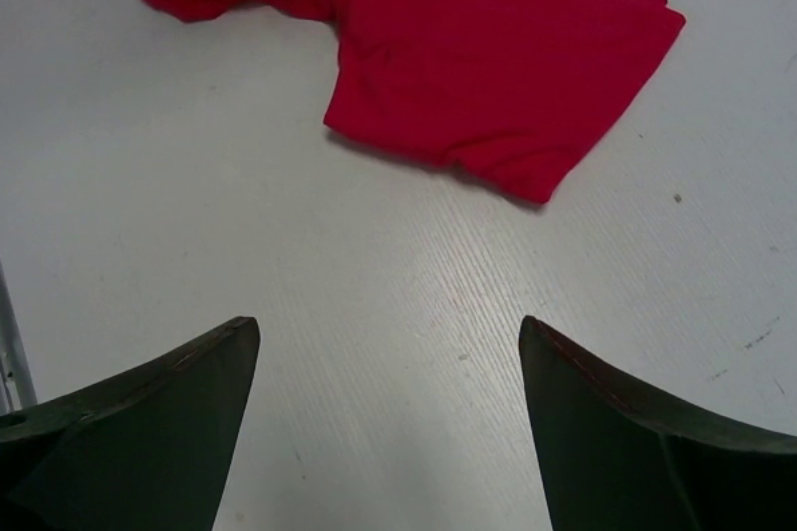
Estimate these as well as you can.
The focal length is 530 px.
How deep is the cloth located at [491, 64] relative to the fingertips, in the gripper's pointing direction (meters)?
0.295 m.
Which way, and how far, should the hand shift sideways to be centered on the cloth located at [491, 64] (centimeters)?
6.7 cm to the right.
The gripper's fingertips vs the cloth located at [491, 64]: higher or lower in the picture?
Lower.
